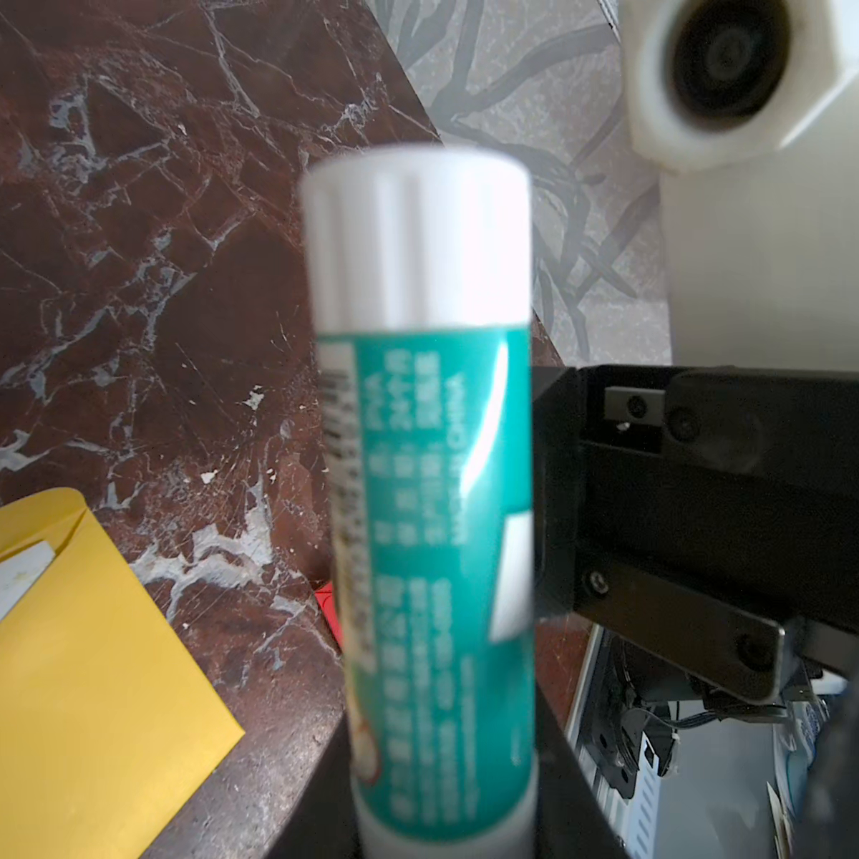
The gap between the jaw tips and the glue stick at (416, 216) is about 8.6 centimeters.
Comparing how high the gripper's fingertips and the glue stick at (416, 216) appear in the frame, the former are lower.
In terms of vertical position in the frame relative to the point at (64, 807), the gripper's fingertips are further up.
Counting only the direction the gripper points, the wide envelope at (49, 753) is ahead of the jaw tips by 3.5 centimeters.
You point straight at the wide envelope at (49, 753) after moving 13.4 centimeters left and 7.6 centimeters down.
